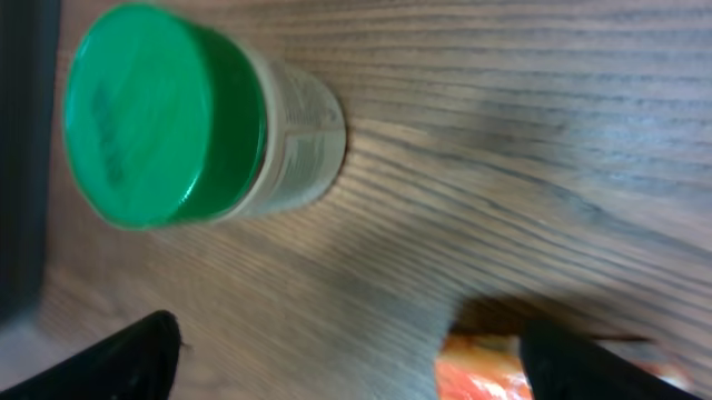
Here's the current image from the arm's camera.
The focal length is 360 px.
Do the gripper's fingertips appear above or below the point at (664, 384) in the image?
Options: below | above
above
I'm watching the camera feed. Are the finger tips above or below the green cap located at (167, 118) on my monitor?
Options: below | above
below
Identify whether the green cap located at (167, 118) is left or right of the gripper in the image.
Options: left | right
left
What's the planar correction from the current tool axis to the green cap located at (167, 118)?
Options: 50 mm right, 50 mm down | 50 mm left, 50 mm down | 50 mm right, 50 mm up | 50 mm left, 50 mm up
50 mm left, 50 mm up
